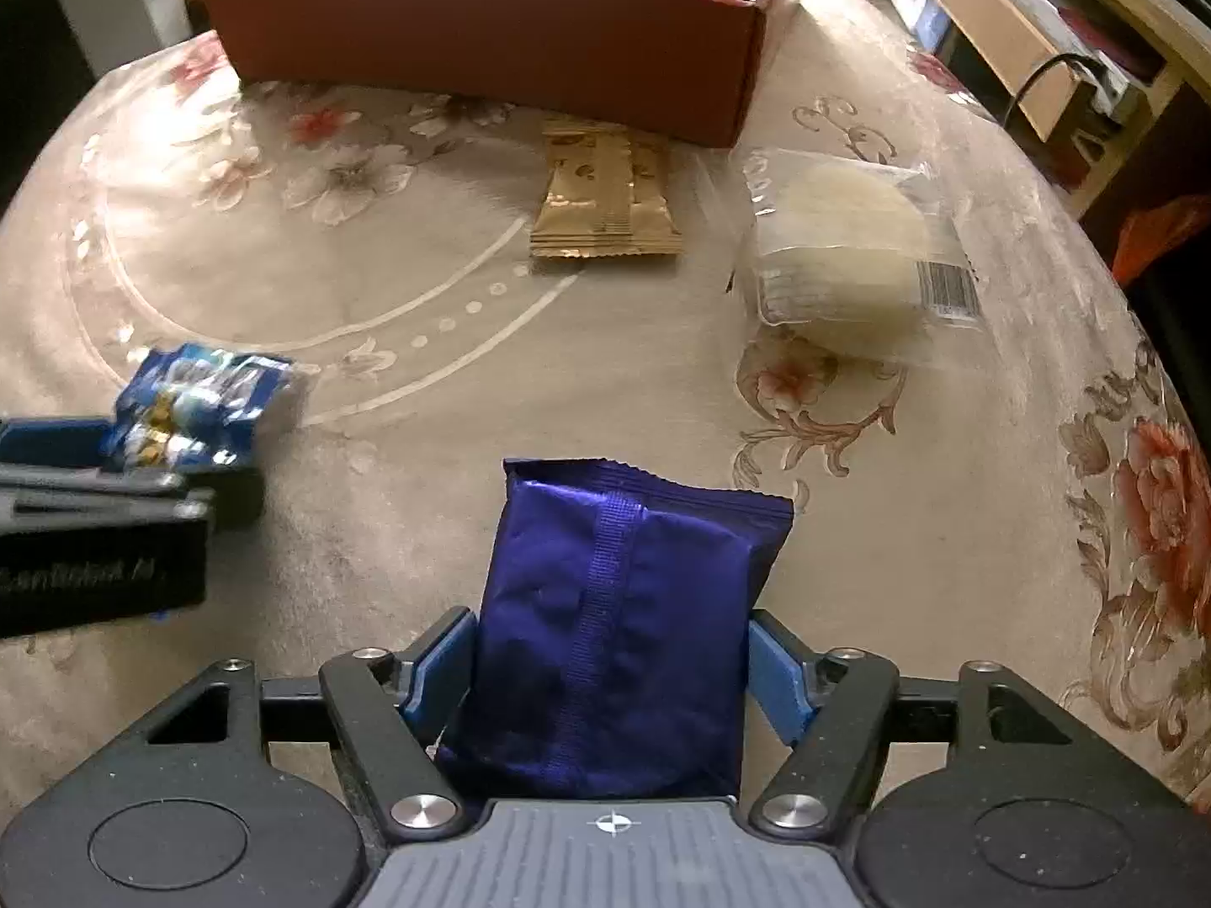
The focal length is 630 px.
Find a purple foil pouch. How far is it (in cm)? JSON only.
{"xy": [614, 629], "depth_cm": 12.4}
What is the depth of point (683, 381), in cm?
18.4
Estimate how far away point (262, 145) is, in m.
0.226
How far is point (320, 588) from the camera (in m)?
0.158
